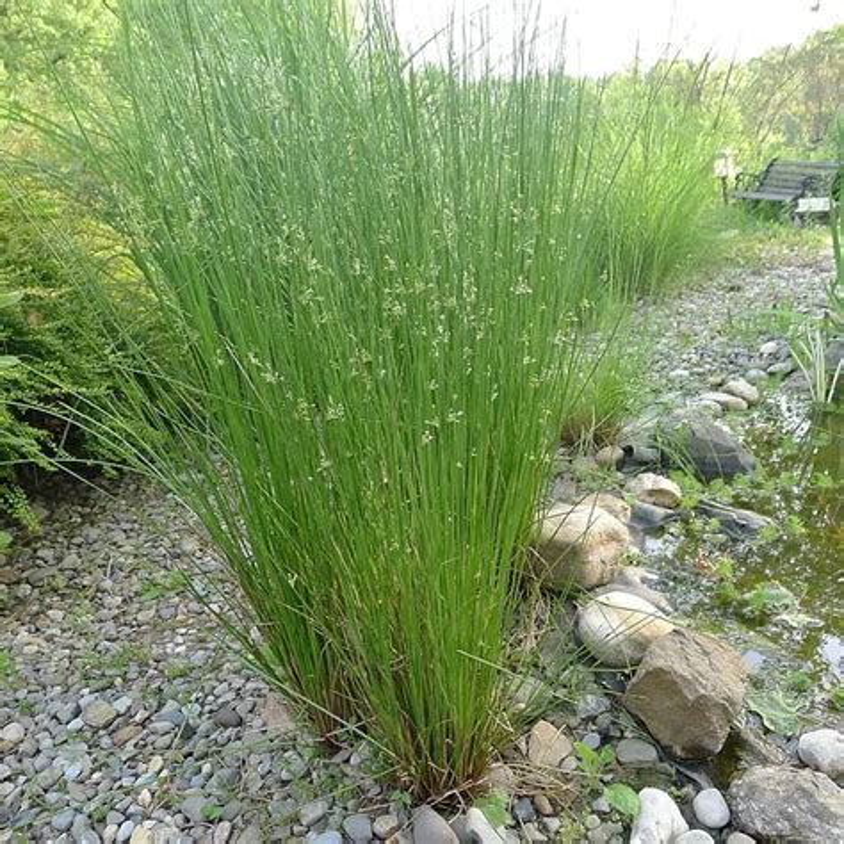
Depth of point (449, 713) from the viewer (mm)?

It's 2028 millimetres away.

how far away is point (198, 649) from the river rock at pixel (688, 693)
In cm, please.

About 105.0 centimetres apart.

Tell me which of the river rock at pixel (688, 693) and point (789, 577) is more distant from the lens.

Farther: point (789, 577)

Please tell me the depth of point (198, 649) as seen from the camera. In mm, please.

I'd estimate 2670 millimetres.

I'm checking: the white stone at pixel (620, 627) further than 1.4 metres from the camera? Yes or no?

Yes.

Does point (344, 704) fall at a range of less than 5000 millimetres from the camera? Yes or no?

Yes.

